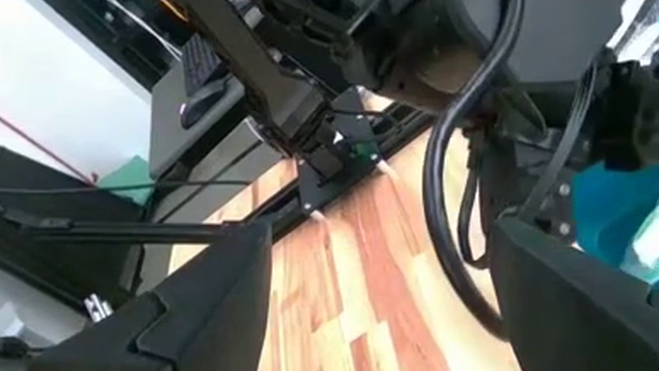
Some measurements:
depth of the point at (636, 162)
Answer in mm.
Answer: 238
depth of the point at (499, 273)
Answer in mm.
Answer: 102
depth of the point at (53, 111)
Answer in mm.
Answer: 3588
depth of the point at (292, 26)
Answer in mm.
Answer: 276
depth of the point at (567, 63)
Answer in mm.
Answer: 195
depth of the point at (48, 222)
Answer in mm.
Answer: 691
